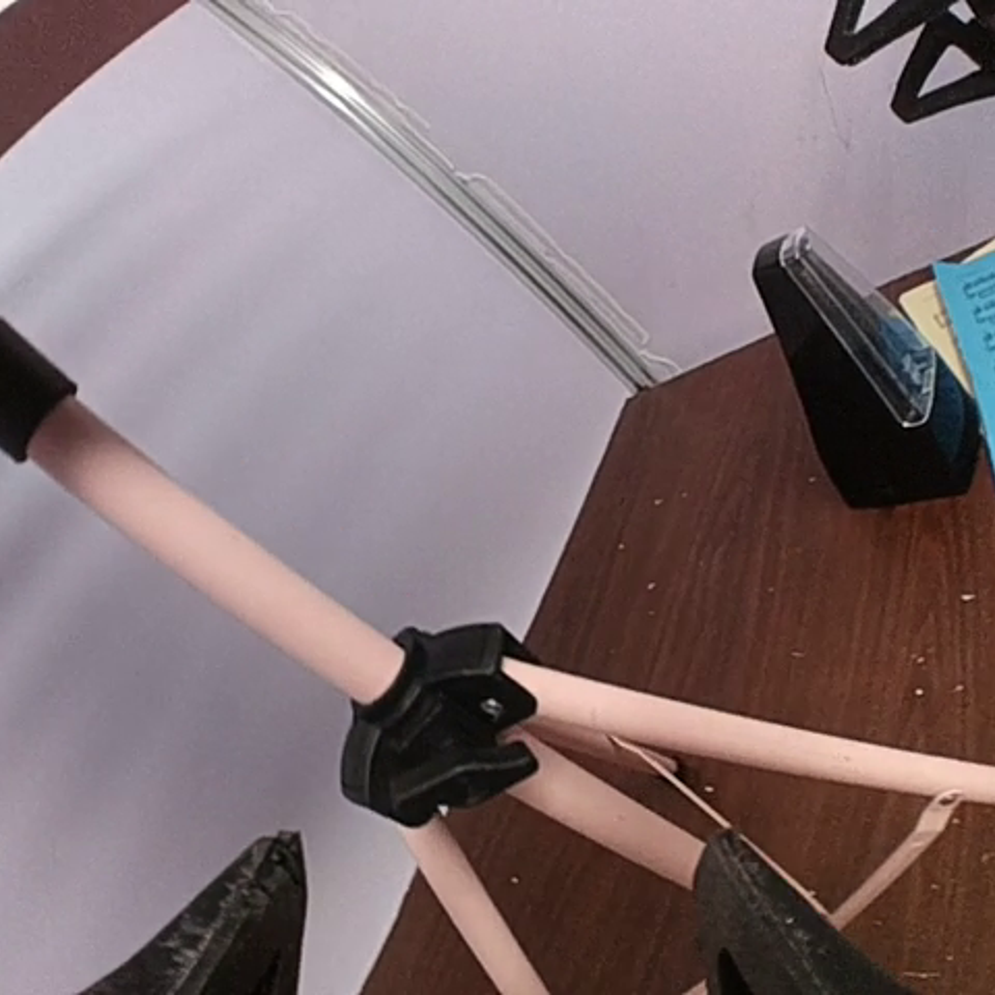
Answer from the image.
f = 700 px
Measured only along the gripper's pointing direction, how far away from the fingertips is the stand leg at [457, 886] in inches?
Answer: 2.1
How far left or right should I steer the arm to line up with the metronome at [894, 423] in inches? Use signs: + is right.
Answer: 9.9
In gripper terms, how much left/right and up/down until the tool tip points at the stand leg at [457, 886] in inches? Positive means right and up.
Answer: (-0.5, -3.2)
How far forward is the metronome at [894, 423], measured from the fingertips along where the gripper points in inches?
Answer: 12.7
